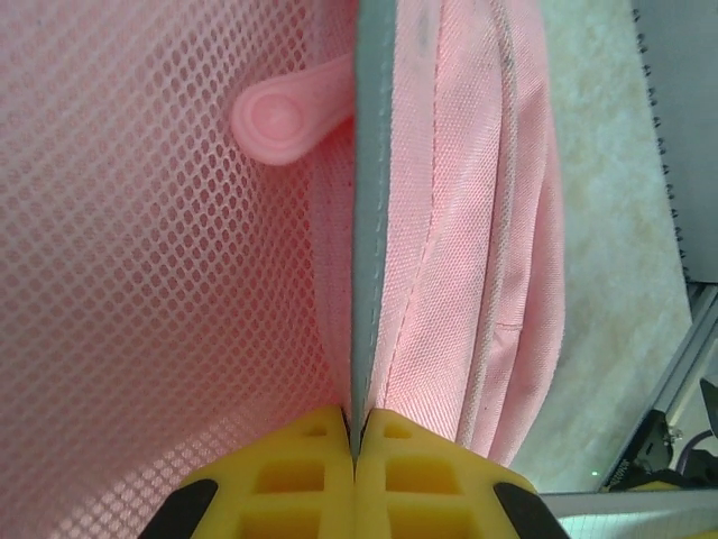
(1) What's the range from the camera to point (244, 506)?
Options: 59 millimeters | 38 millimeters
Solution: 59 millimeters
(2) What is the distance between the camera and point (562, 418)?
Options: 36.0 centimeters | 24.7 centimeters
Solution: 36.0 centimeters
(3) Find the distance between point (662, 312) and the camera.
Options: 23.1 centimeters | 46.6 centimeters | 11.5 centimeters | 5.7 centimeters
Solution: 46.6 centimeters
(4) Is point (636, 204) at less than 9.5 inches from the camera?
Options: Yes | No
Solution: No
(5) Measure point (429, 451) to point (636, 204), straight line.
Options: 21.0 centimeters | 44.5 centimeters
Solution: 44.5 centimeters
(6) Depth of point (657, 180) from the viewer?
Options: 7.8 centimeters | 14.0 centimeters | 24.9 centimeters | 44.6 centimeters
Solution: 44.6 centimeters
